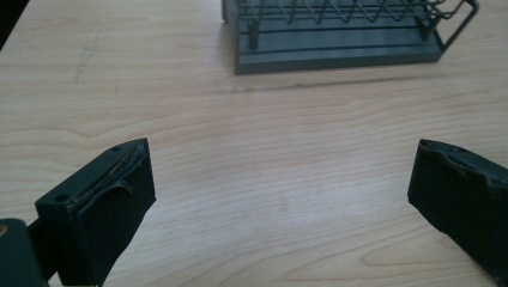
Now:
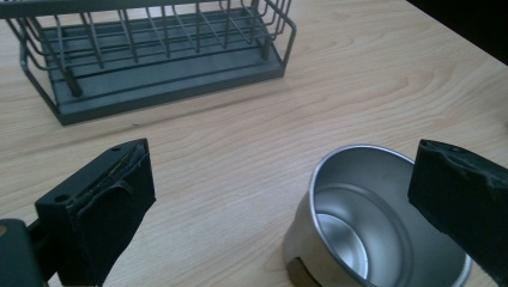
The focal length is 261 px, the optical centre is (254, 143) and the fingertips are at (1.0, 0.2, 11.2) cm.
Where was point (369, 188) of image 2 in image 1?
out of view
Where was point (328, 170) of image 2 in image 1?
out of view
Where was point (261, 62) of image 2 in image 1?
[420, 43]
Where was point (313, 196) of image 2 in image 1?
out of view
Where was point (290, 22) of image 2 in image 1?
[472, 0]
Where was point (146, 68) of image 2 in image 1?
[305, 33]
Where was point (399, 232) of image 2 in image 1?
out of view
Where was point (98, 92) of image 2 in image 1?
[270, 49]
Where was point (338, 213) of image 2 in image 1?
out of view
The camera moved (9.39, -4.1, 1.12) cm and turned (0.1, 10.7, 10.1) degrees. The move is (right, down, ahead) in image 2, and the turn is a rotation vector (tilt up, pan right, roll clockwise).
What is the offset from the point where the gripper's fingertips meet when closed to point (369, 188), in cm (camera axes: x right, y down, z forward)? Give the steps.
Match in image 1: out of view, so can't triangulate
Estimated depth ≈ 16.8 cm
Right of the camera = (x - centre x) * depth / focal length = (369 - 254) * 16.8 / 261 = 7.4 cm
Down from the camera = (y - centre y) * depth / focal length = (188 - 143) * 16.8 / 261 = 2.9 cm
Offset = (right, down, depth) - fingertips = (7.4, 2.9, 16.8) - (1.0, 0.2, 11.2) = (6.4, 2.7, 5.6) cm
If I closed now, would that point be between the fingertips? no
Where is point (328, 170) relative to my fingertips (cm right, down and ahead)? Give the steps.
Match in image 1: out of view, so can't triangulate
Estimated depth ≈ 15.3 cm
Right of the camera = (x - centre x) * depth / focal length = (328 - 254) * 15.3 / 261 = 4.3 cm
Down from the camera = (y - centre y) * depth / focal length = (170 - 143) * 15.3 / 261 = 1.6 cm
Offset = (right, down, depth) - fingertips = (4.3, 1.6, 15.3) - (1.0, 0.2, 11.2) = (3.3, 1.4, 4.1) cm
If I closed now, would that point be between the fingertips? no
